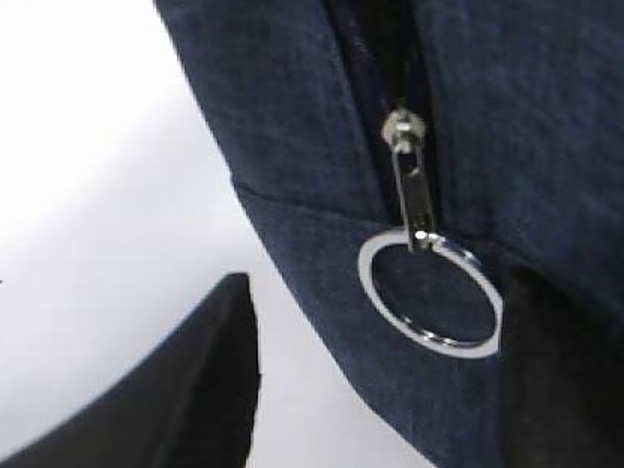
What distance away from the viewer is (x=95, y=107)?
403mm

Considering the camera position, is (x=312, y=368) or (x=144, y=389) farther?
(x=312, y=368)

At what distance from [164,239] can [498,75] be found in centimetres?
23.1

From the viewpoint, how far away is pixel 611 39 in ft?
0.245

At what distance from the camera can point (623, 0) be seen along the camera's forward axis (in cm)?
7.1

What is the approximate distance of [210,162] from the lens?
13.11 inches

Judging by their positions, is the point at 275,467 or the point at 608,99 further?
the point at 275,467

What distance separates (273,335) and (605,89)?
18.6 centimetres

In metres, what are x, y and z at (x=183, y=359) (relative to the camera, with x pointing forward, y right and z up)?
(0.092, -0.015, -0.015)

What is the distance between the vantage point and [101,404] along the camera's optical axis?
3.34 inches

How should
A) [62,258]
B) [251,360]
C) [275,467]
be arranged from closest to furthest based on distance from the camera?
[251,360] < [275,467] < [62,258]

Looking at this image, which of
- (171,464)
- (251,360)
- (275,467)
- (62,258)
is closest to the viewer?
(171,464)

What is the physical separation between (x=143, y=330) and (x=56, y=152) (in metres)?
0.149

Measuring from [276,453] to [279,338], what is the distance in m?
0.041

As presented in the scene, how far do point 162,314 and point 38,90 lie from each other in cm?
22.4

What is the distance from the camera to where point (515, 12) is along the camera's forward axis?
8.2 cm

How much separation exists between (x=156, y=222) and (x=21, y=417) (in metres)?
0.089

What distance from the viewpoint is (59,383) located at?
0.882 ft

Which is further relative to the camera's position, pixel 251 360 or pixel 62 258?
pixel 62 258

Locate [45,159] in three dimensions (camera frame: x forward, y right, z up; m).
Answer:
(0.380, -0.131, 0.038)

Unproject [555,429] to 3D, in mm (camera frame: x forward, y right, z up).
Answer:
(89, 29, -23)

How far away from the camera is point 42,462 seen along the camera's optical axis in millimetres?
74

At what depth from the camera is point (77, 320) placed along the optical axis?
28.9cm
